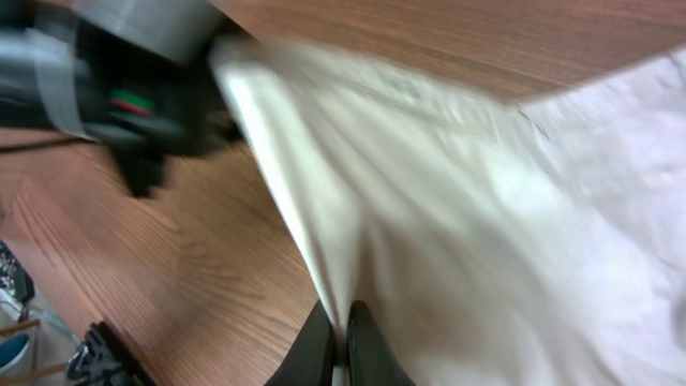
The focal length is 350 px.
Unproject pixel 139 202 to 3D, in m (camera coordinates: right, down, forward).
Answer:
(-0.335, 0.018, 0.579)

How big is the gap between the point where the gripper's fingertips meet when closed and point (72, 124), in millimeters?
147

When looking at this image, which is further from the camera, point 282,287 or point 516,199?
point 282,287

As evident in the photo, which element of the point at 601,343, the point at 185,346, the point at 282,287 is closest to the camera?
the point at 601,343

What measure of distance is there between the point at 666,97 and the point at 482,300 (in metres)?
0.256

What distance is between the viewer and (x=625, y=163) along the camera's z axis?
0.326 metres

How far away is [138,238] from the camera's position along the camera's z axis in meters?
0.566

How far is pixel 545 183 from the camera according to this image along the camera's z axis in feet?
1.139

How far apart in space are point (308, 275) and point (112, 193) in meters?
0.417

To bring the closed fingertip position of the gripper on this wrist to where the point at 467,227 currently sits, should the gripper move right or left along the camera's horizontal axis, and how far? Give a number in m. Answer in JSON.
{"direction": "right", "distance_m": 0.133}

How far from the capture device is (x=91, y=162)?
2.140ft

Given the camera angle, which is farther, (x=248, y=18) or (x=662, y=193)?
(x=248, y=18)

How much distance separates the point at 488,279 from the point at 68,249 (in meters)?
0.712

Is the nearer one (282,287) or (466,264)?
(466,264)

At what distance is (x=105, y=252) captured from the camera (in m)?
0.592

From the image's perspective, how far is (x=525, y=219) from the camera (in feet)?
1.146

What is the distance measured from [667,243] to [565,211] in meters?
0.081

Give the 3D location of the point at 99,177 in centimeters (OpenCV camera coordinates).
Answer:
(-44.4, -2.6, 63.6)

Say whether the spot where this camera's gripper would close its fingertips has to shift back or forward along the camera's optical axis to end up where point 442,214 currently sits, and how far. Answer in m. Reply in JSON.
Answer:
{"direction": "forward", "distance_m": 0.268}

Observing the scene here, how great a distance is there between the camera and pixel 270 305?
449mm

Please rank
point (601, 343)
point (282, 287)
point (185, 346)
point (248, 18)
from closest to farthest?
point (601, 343)
point (282, 287)
point (185, 346)
point (248, 18)

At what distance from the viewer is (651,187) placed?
1.038ft

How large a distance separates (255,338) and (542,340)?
0.329m

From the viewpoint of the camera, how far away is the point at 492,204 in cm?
35.8

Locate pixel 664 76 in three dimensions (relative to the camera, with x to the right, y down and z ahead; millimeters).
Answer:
(305, -108, 325)

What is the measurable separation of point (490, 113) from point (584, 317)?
220 millimetres

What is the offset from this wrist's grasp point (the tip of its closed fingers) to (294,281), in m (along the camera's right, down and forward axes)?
(-0.058, 0.079, 0.347)
